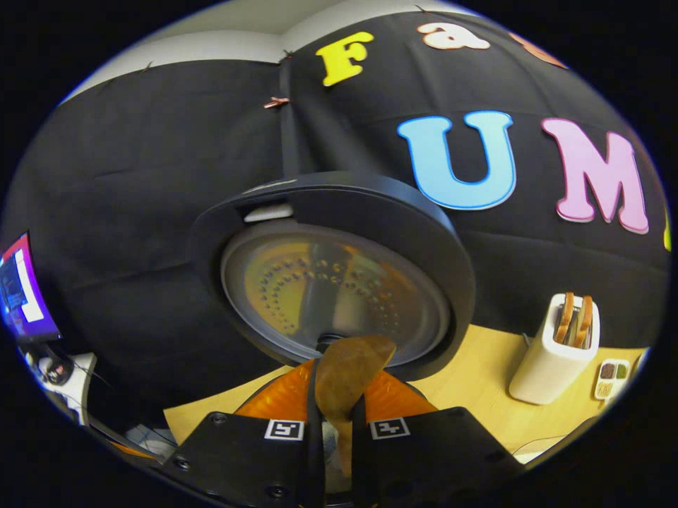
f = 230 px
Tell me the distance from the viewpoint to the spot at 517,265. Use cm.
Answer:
44.4
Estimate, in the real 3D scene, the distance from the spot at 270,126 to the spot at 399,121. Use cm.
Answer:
51.3
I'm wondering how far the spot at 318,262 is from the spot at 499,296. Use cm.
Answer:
58.2
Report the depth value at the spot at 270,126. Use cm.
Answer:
73.3
